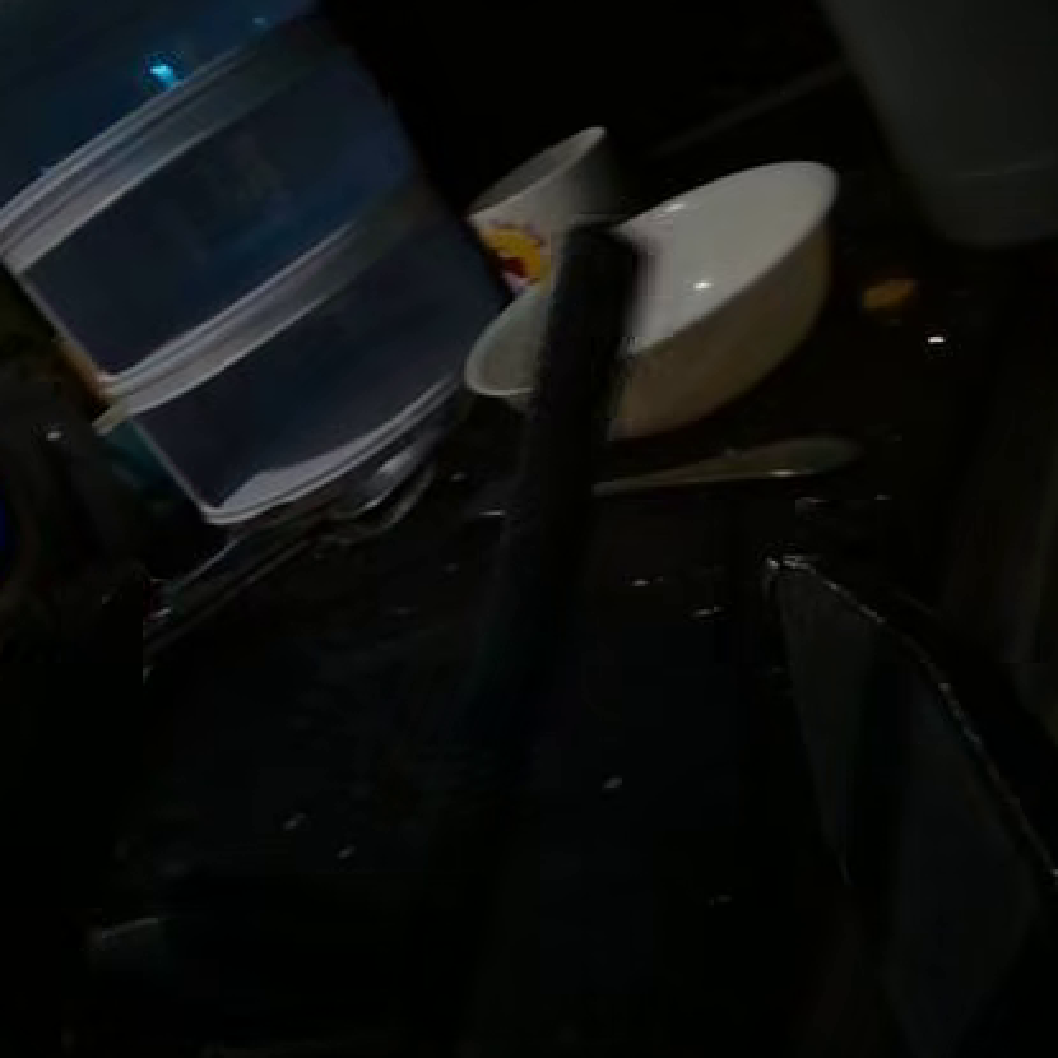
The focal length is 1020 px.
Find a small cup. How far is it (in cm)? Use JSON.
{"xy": [567, 189], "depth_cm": 53.6}
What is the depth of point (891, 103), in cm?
37.1
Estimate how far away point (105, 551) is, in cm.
62.8
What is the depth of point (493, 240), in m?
0.566
